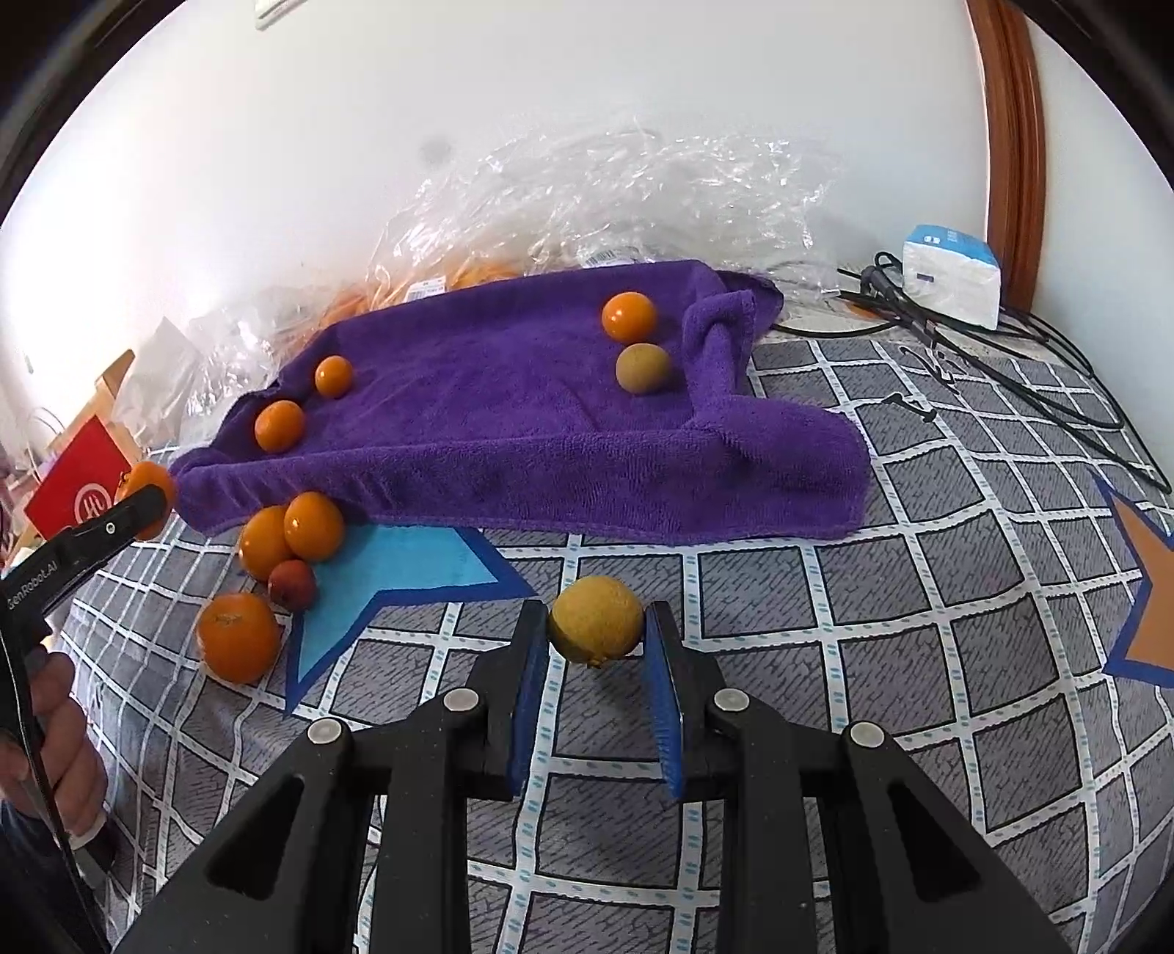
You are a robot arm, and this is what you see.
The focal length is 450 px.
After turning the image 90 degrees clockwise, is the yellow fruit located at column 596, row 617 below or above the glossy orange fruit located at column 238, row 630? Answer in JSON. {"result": "below"}
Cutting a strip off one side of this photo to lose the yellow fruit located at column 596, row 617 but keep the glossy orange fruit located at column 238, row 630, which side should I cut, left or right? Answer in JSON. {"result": "right"}
